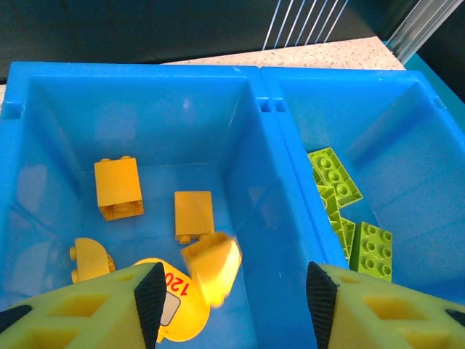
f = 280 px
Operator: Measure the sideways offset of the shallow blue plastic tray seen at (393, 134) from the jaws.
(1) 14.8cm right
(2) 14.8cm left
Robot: 1
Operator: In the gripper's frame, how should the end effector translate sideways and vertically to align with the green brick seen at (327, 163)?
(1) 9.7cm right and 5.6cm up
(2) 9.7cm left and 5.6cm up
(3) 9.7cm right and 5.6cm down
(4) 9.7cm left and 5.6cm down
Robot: 3
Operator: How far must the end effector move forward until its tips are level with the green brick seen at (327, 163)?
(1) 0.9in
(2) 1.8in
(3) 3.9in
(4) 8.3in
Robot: 4
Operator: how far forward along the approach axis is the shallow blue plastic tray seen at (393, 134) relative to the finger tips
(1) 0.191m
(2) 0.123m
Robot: 1
